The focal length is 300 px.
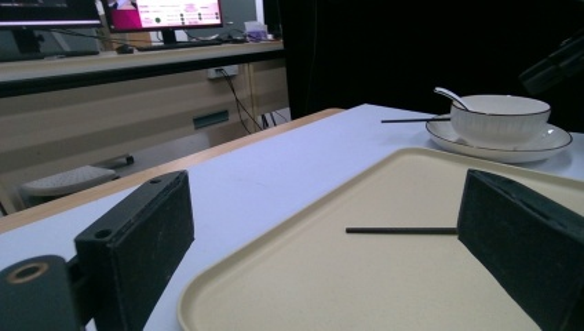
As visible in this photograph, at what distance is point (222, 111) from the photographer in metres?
1.550

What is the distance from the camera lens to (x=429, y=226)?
0.279m

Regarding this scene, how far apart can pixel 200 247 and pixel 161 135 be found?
127.0 centimetres

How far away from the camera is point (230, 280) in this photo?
0.232 metres

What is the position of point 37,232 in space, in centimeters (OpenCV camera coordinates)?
(-26.6, 7.1, 31.1)

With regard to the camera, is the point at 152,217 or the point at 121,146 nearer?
the point at 152,217

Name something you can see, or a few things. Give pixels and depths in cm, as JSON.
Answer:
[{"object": "tray", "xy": [413, 179], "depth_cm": 36.4}, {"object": "monitor", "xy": [165, 14], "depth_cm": 148.7}]

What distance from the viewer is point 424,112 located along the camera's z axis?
97.8 cm

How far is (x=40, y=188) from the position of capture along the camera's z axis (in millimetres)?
1476

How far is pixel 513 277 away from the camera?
0.074 metres

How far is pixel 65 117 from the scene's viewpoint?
115.1 centimetres

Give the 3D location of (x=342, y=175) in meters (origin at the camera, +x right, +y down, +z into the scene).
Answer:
(0.067, 0.014, 0.390)

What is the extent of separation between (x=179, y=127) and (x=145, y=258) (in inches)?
58.28

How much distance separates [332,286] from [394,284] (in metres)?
0.046

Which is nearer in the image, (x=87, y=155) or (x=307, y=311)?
(x=307, y=311)

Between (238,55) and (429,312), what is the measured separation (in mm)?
1283

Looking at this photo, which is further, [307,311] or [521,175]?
[521,175]

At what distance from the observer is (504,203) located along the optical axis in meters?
0.075
